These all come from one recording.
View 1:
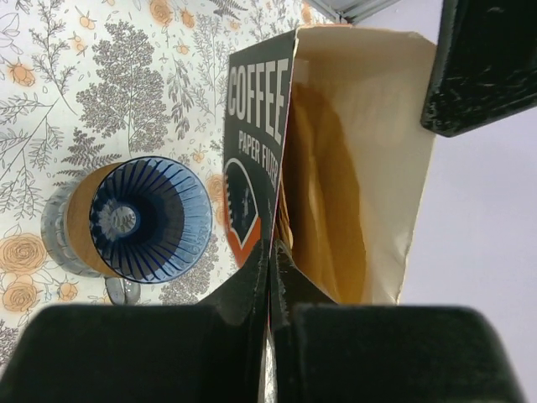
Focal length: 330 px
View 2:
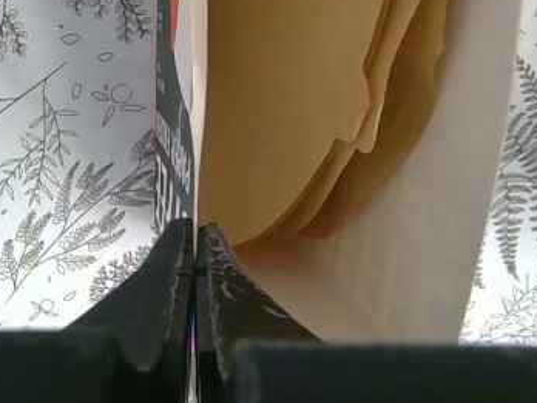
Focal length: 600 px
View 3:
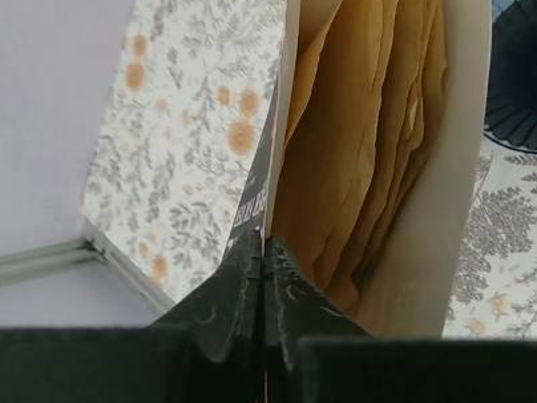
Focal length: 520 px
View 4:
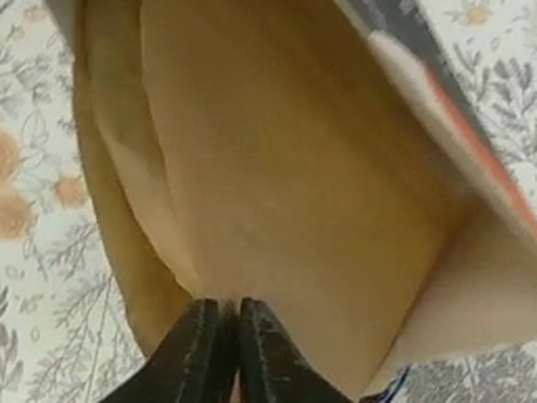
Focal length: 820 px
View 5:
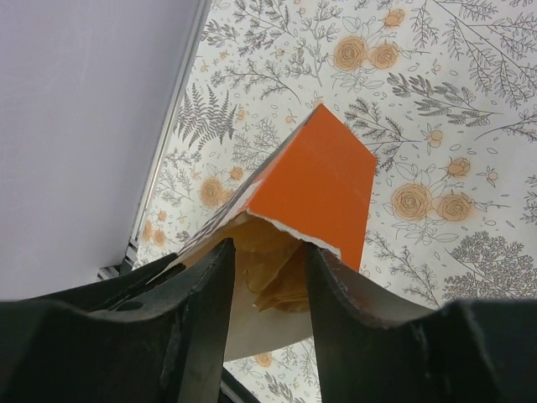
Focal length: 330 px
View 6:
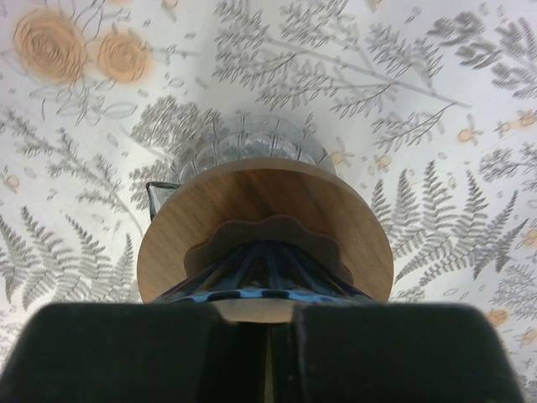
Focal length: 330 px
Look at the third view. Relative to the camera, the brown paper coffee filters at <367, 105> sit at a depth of 16.1 cm.
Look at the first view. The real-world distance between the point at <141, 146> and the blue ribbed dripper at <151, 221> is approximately 13.5 cm.
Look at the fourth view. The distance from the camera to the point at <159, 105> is 17.1 cm.
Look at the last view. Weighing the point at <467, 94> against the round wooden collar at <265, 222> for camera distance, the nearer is the round wooden collar at <265, 222>.
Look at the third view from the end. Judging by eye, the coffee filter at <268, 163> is 17.6 cm from the camera.
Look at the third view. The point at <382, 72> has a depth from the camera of 15.8 cm.
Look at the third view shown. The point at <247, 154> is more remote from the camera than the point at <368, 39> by 42.7 cm.
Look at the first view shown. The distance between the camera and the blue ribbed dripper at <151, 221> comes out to 30.6 cm.
